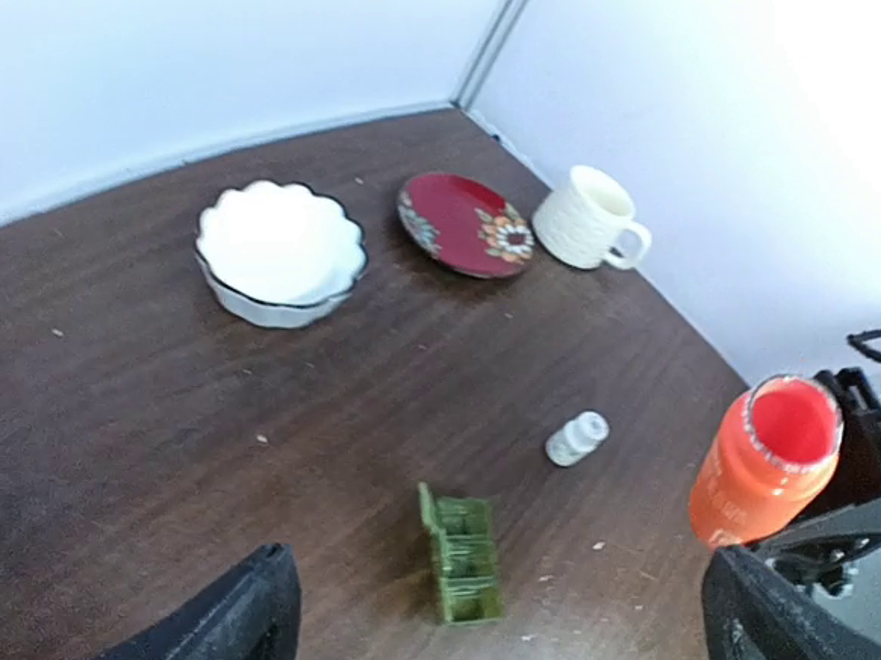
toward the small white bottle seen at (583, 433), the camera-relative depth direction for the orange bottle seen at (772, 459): farther
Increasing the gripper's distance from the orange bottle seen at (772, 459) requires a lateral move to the left.
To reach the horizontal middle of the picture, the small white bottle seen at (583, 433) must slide left.
